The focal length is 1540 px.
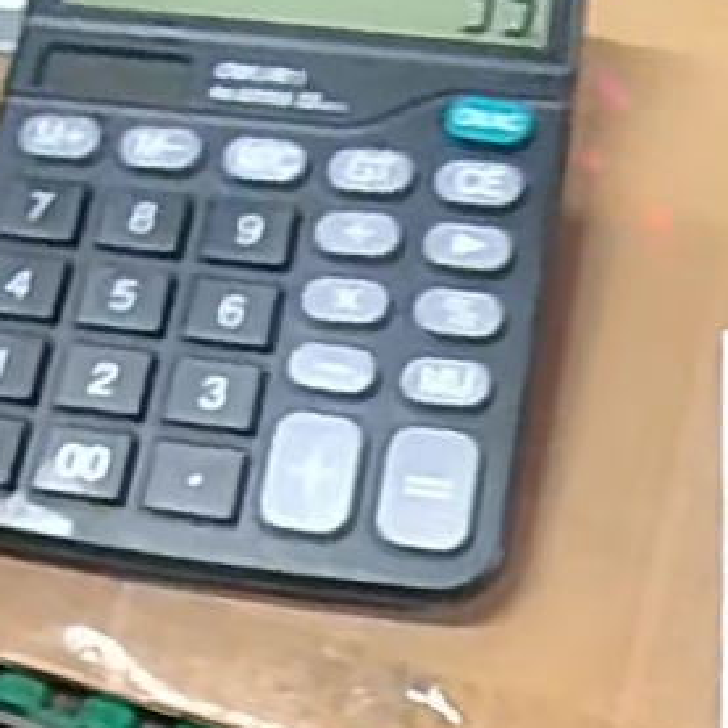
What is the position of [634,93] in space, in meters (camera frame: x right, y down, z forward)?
(0.059, -0.059, 0.334)

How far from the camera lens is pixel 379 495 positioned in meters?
0.276

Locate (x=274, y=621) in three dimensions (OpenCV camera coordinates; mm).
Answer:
(-17, 48, 286)

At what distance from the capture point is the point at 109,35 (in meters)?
0.320

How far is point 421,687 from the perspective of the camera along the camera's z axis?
27.4 cm

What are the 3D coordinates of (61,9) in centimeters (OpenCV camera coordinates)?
(-6.4, -7.5, 32.2)

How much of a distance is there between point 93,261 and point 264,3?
0.217 ft

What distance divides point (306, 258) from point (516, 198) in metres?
0.042

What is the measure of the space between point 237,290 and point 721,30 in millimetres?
131

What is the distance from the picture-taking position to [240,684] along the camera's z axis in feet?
0.907

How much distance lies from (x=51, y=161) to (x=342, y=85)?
0.198ft

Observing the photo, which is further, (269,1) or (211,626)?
(269,1)

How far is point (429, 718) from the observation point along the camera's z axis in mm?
272

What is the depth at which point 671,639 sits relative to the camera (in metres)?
0.275

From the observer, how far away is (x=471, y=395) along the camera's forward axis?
11.12 inches

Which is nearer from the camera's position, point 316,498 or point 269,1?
point 316,498

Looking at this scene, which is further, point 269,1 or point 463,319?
point 269,1

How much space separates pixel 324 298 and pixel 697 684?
0.097 m

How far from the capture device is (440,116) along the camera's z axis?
30.2 centimetres

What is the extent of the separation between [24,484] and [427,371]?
77 mm

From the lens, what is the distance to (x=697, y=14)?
13.65 inches
